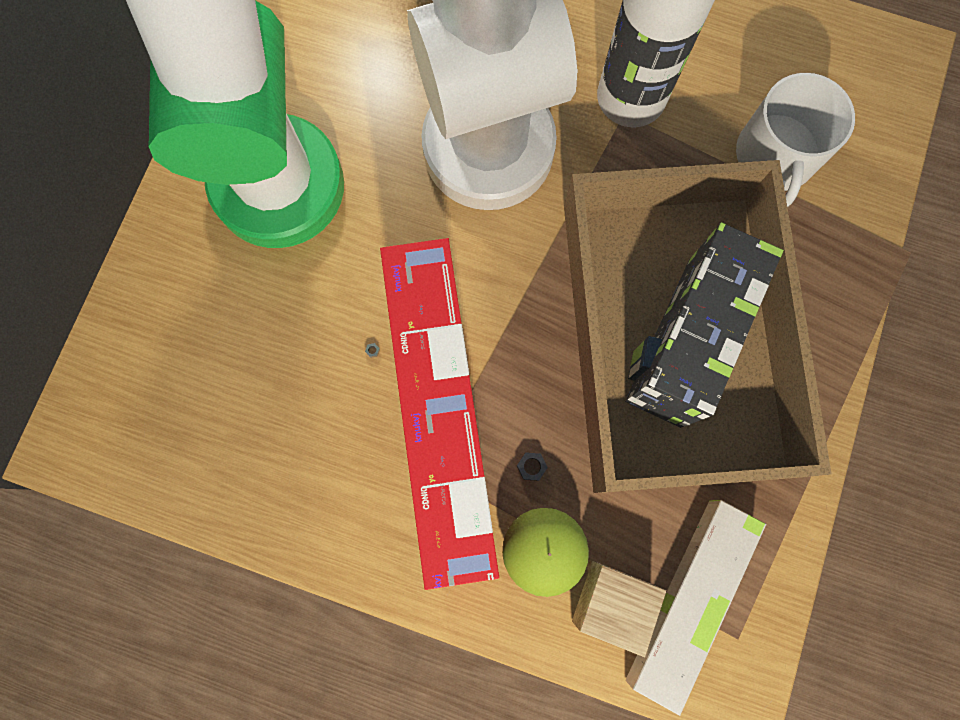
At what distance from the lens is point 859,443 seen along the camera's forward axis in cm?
139.8

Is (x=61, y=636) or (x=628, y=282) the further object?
(x=61, y=636)

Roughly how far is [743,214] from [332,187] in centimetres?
42.7

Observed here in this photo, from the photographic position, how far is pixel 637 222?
777 millimetres

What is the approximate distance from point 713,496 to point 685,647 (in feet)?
0.476

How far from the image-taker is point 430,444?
54.6 centimetres

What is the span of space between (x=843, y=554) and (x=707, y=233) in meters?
0.874

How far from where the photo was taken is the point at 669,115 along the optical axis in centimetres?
80.6

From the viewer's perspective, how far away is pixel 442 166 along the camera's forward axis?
75.6 cm

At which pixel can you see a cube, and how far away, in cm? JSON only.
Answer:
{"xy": [618, 608], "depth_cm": 64.7}

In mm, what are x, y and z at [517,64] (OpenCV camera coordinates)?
(30, -234, 589)

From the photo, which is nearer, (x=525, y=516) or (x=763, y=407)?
(x=525, y=516)

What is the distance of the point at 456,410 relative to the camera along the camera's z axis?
0.551 meters

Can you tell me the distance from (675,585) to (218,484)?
44.9cm

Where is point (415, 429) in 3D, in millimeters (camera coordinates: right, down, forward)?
(-48, 51, 548)

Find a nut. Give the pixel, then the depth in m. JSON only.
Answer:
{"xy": [540, 462], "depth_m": 0.717}

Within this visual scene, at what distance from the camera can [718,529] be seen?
68.3cm

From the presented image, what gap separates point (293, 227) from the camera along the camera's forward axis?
743mm

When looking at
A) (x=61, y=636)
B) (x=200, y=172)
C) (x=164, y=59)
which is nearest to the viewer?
(x=164, y=59)
